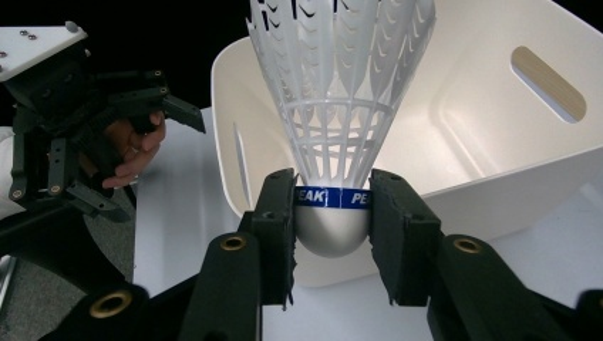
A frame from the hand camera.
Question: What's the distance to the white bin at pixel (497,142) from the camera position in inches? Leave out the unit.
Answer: 12.1

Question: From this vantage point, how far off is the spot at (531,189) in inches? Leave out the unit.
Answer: 7.4

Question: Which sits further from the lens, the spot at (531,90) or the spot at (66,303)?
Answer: spot at (66,303)

